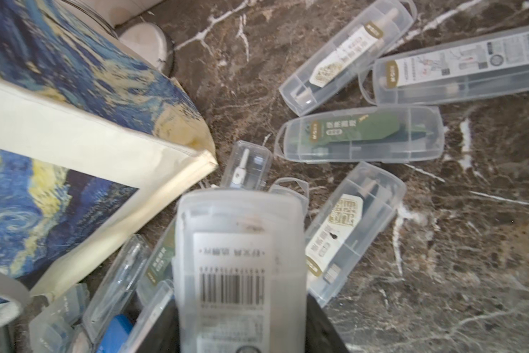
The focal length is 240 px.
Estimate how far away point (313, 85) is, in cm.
23.8
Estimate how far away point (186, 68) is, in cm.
35.2
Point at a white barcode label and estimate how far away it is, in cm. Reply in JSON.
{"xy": [490, 53], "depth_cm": 17.9}
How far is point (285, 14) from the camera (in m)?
0.292
